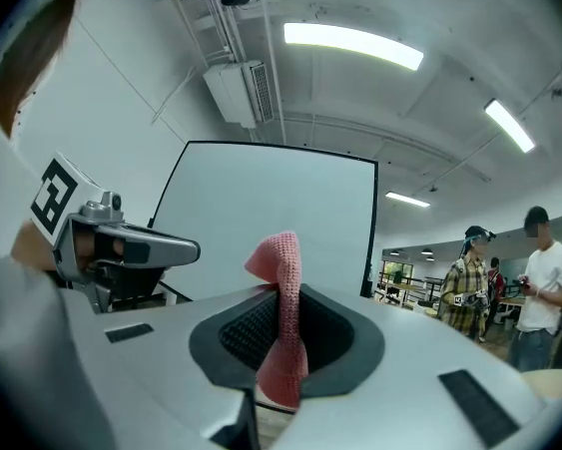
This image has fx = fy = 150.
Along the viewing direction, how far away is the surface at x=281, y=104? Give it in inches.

82.6

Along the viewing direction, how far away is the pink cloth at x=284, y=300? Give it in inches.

3.7

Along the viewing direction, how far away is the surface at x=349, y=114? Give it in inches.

76.2

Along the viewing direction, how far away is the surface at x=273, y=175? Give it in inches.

28.2

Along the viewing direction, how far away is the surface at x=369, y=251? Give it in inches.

22.5

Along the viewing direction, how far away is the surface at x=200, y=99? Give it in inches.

61.8

